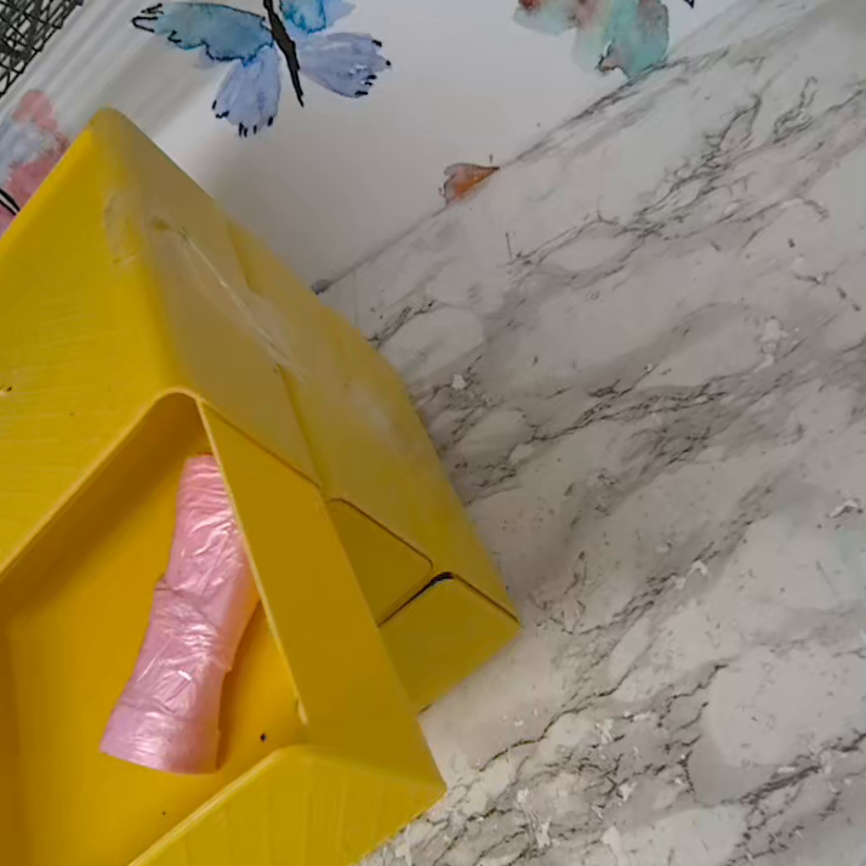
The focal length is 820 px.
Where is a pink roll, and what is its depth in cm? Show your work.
Location: (208, 594)
Edge pixels: (152, 603), (244, 631)
Apparent span = √((244 - 152)² + (631 - 603)²) = 96 px
Actual span ≈ 3.2 cm
Distance = focal length × actual span / apparent span = 820 × 3.2 / 96 = 27.3 cm
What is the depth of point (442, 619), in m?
0.373
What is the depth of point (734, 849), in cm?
31.8
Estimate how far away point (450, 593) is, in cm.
36.3
